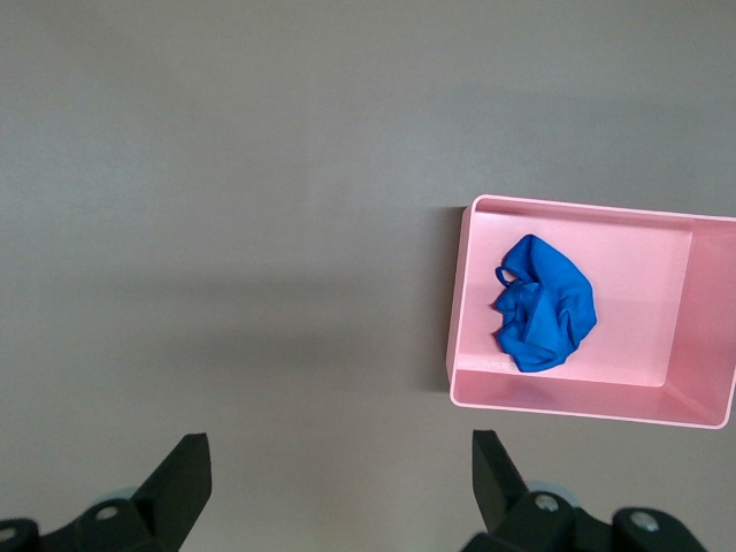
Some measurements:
Along the optical axis, what's the offset from pixel (36, 529) to pixel (715, 156)? Roughly is fine.

459 mm

Are the camera and pixel (147, 232) more than 1000 mm apart? (yes/no)

no

What's the camera's distance to pixel (458, 395)? Roughly is fine.

539 mm

If I'm looking through this camera, how far away is pixel (712, 116)? Roughly is fine.

559 mm

For this image, determine the depth of pixel (561, 151). Roughly is fine.

569 mm

From this vantage point, how far off is pixel (28, 44)? Roughly is fine.

567 mm

